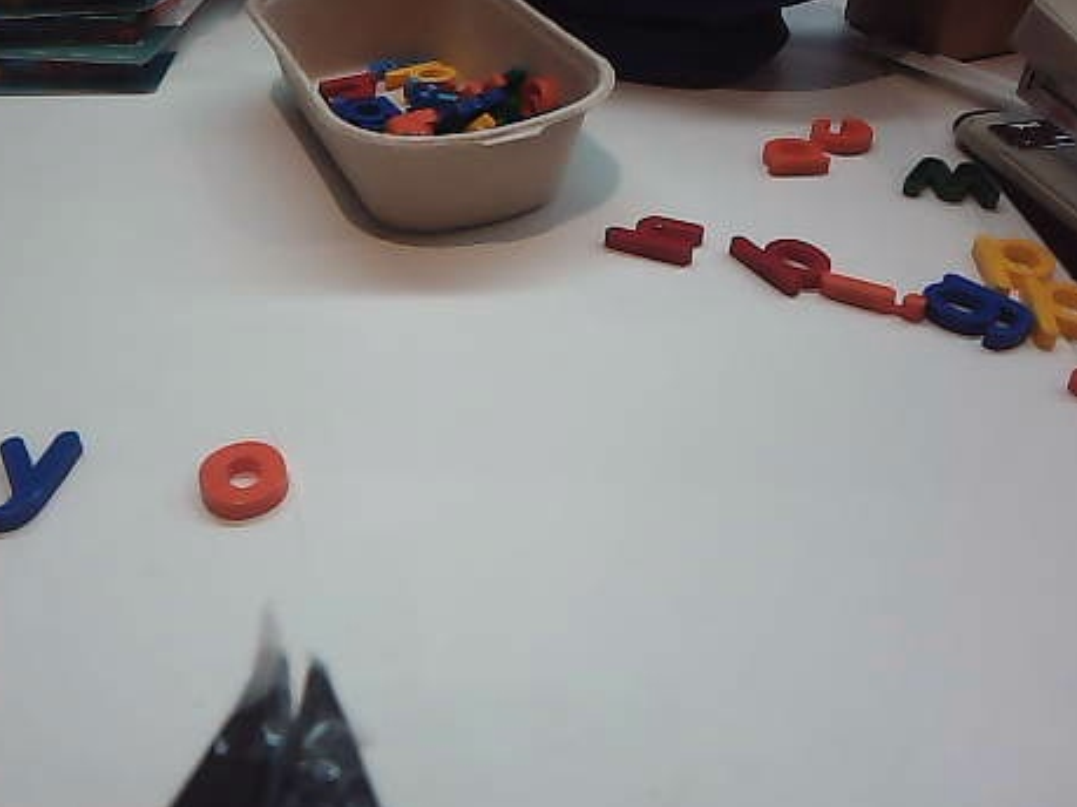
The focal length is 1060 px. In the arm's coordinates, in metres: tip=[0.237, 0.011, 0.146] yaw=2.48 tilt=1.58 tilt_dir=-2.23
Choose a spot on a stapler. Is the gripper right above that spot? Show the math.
Stapler: at (1061, 148)
Going straight down, the gripper lands: below the image
Gap right in the image ≈ 0.249 m
Gap up in the image ≈ 0.317 m
Image right, in the arm's axes = (cos(yaw), sin(yaw)) = (cos(2.48), sin(2.48)) = (-0.789, 0.614)
Image up, in the arm's axes = (-sin(yaw), cos(yaw)) = (-0.614, -0.789)
Move = gap right * image right + gap up * image up = 0.249 * (-0.789, 0.614) + 0.317 * (-0.614, -0.789) = (-0.391, -0.097) m
New position = tip + move = (0.237, 0.011) + (-0.391, -0.097) = (-0.154, -0.086) m
Distance to move = sqrt((-0.391)^2 + (-0.097)^2) = 0.403 m
Lined up (within 0.02 m)? 0.403 >= 0.02, so no
